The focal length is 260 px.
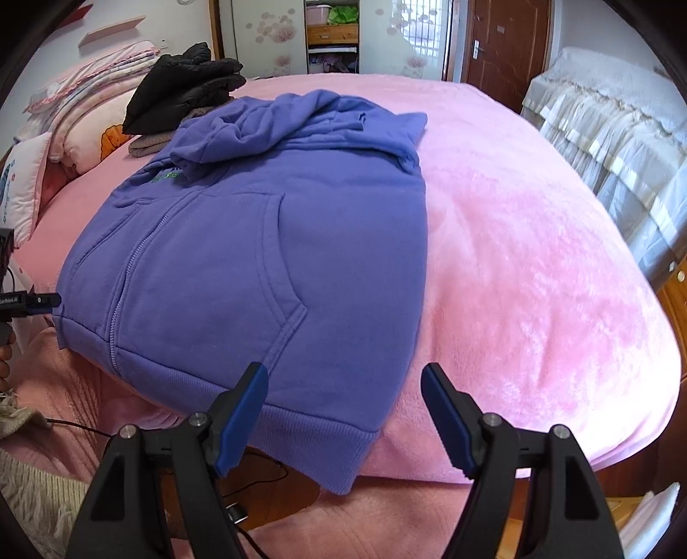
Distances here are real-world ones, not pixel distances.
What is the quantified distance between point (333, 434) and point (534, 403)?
5.29 inches

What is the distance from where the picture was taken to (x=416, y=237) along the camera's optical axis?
0.212 metres

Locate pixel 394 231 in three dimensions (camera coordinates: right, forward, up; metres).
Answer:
(0.042, 0.216, 0.055)

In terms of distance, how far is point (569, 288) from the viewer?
0.187m

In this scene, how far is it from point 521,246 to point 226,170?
367 millimetres

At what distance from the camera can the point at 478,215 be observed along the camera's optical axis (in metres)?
0.248

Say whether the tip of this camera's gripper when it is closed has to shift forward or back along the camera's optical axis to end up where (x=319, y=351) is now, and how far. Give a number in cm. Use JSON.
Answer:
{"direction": "forward", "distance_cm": 2.5}

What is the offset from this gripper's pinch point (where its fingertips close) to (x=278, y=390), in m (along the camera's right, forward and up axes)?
(-0.039, 0.013, -0.018)

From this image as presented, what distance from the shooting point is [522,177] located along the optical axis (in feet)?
1.008

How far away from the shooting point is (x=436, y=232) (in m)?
0.226

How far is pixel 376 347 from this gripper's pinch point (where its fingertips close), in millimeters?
33

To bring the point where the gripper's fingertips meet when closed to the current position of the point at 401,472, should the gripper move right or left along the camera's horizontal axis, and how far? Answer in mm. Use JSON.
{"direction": "right", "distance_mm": 32}

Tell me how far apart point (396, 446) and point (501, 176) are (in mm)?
364

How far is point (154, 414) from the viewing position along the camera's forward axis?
0.382 meters

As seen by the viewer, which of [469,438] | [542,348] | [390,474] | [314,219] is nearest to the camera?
[469,438]

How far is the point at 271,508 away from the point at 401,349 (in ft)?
2.231

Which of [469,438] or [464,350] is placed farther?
[464,350]

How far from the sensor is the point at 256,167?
299 mm

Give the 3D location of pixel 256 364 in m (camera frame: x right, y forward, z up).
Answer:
(-0.038, 0.104, -0.029)

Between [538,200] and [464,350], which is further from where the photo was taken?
[538,200]

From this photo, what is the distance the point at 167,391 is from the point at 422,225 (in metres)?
0.247

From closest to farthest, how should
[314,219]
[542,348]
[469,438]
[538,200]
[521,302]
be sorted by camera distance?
[469,438], [542,348], [521,302], [314,219], [538,200]

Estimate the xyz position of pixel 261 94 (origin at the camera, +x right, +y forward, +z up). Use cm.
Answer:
(-33.9, 79.7, 81.4)

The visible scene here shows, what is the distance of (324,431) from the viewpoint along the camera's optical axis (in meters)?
0.131

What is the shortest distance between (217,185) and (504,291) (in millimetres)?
327

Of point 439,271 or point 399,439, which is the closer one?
point 399,439

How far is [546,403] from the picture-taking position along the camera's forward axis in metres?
0.132
